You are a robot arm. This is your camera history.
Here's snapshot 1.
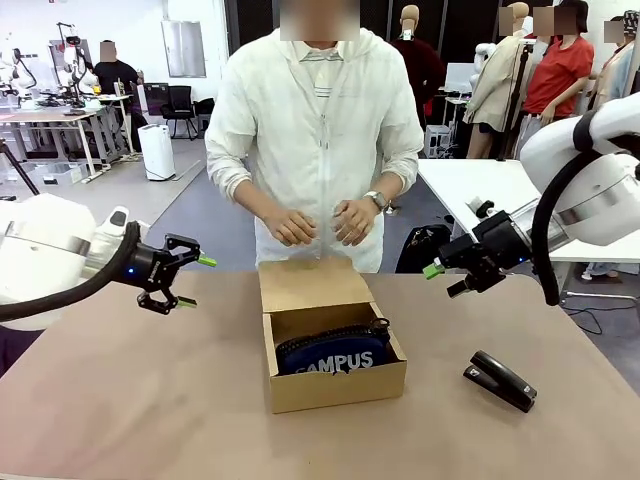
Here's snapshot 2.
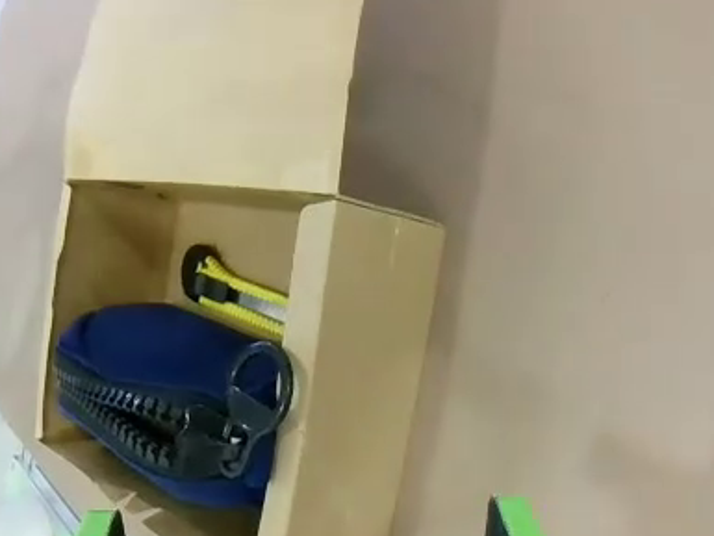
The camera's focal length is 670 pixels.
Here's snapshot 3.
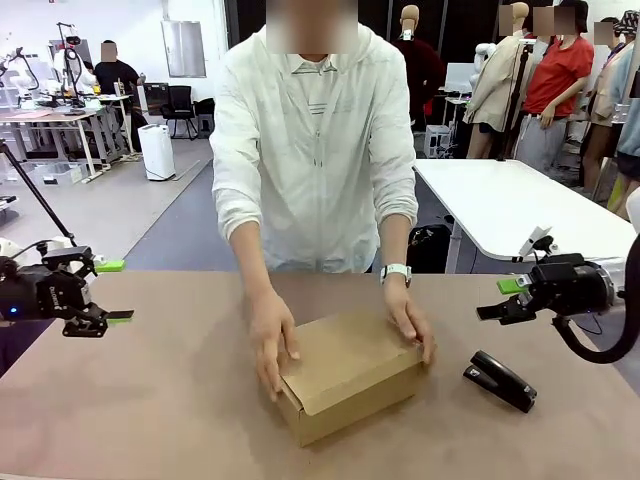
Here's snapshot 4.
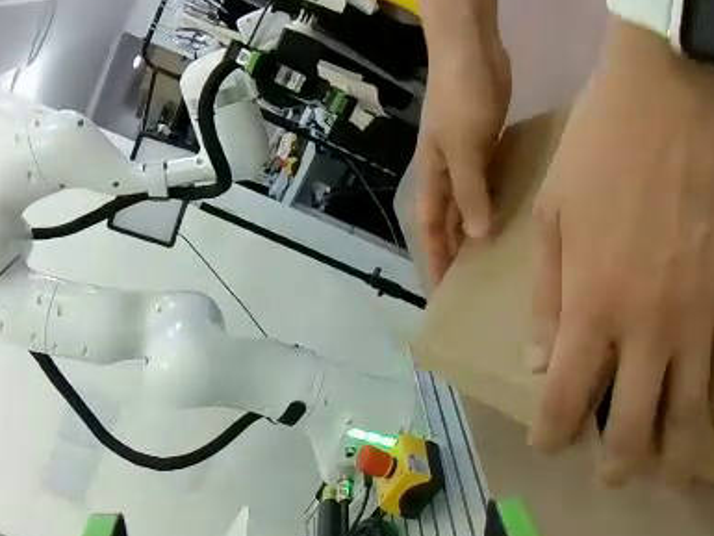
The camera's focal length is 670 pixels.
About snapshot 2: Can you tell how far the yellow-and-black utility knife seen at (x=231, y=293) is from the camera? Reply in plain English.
Relative to the camera, the yellow-and-black utility knife seen at (x=231, y=293) sits at a depth of 42.0 cm.
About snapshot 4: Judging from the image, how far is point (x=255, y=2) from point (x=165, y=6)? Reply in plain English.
The distance separating point (x=255, y=2) and point (x=165, y=6) is roughly 33.9 cm.
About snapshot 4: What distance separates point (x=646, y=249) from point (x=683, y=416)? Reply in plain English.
Between point (x=646, y=249) and point (x=683, y=416), the distance is 7.5 cm.
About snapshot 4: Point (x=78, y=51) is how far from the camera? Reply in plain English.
The distance from the camera to point (x=78, y=51) comes out to 480.3 cm.
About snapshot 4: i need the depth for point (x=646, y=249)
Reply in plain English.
The distance between the lens and point (x=646, y=249) is 23.6 cm.
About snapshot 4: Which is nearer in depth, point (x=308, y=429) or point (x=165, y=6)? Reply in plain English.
Between point (x=165, y=6) and point (x=308, y=429), the nearer to the camera turns out to be point (x=308, y=429).
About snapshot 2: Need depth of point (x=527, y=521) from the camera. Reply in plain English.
The distance between the lens and point (x=527, y=521) is 12.1 cm.
